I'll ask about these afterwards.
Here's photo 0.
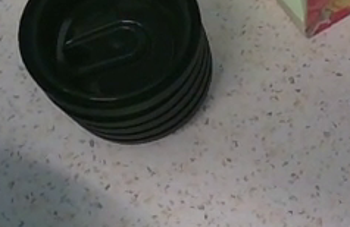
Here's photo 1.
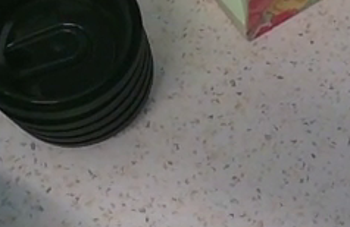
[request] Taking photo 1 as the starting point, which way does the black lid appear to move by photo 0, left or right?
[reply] right
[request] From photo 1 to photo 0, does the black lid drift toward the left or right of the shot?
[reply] right
